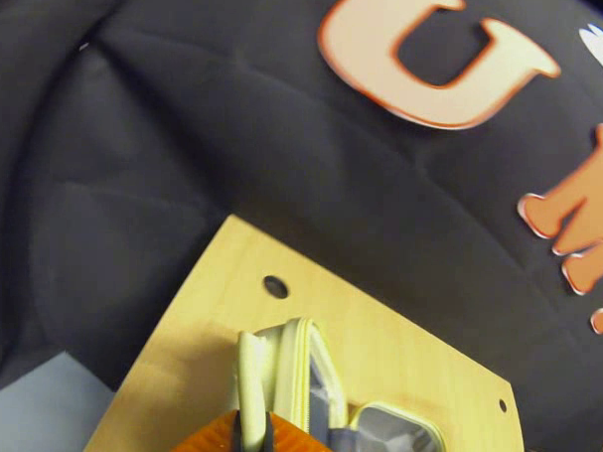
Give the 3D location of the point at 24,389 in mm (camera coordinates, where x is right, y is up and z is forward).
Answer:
(-951, -603, 636)

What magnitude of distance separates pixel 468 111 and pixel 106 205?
0.739 metres

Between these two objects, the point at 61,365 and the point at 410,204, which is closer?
the point at 410,204

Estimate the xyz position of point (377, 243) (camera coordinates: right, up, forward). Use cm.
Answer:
(15.1, -3.6, 61.3)

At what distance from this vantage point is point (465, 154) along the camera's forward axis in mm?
445

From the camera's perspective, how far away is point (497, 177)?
0.420m

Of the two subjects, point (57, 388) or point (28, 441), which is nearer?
point (28, 441)

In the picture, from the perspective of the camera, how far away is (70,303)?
66.2cm

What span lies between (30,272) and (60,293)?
0.109 metres

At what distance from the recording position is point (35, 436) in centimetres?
52.7

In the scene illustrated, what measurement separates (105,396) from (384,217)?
110.8cm

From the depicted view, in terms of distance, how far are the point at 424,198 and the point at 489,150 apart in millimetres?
152

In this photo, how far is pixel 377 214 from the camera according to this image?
0.588 meters

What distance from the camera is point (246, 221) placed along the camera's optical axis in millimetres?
722

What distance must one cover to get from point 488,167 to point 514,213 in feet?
0.284

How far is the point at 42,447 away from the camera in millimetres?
510

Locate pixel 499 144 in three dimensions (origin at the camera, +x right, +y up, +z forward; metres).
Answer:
(0.300, 0.152, 0.402)

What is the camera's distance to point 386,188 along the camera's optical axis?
0.560 m

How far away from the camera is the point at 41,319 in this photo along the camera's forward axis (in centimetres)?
65.7

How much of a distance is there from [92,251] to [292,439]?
73.1cm
